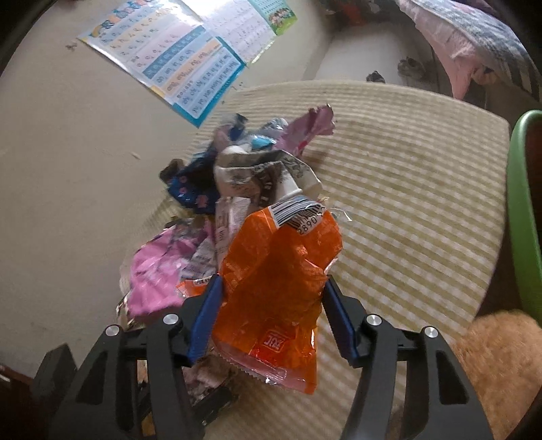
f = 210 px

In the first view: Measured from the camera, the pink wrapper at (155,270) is 14.2 cm away.
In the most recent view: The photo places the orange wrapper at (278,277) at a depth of 10.2 cm.
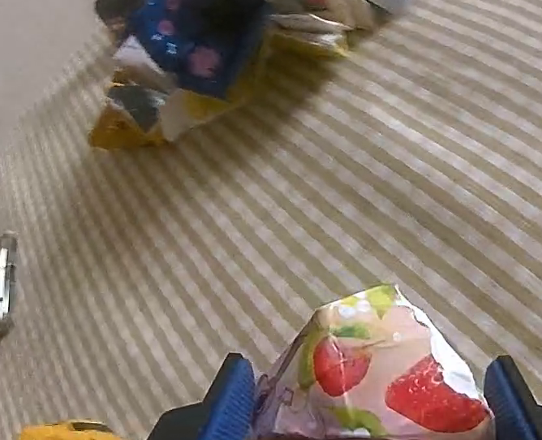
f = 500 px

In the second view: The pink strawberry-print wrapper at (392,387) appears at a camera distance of 9.8 cm.
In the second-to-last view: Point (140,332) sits 6.9 cm from the camera.
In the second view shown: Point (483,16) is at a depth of 21.5 cm.
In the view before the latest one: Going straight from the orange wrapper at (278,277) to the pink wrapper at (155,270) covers 10.2 cm.
